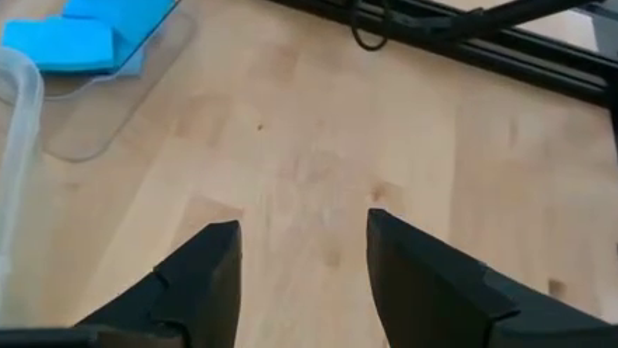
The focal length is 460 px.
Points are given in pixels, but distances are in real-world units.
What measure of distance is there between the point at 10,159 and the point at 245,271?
208 millimetres

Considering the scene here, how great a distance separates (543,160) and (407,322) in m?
0.496

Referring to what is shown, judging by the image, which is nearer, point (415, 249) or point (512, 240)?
point (415, 249)

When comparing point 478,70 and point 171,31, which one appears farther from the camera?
point 478,70

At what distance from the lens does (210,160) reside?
42.4 centimetres

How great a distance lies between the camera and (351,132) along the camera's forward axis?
1.581ft

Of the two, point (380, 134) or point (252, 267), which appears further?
point (380, 134)

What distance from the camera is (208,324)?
7.0 centimetres

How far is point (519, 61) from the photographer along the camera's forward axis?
1.900 ft

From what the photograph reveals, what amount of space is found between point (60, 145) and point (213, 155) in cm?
14.1

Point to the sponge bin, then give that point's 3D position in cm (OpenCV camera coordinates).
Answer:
[107, 115], at (-19.7, -5.7, 42.2)

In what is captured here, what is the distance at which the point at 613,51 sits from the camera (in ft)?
2.065

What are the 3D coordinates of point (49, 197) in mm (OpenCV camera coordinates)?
(-223, 20, 369)

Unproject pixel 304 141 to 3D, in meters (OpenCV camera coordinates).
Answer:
(-0.006, -0.034, 0.463)

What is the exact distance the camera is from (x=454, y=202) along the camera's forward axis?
46.6 centimetres

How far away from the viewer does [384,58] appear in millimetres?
552

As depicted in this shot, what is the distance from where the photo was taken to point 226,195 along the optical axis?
41.0 centimetres

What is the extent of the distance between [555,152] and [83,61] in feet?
1.670
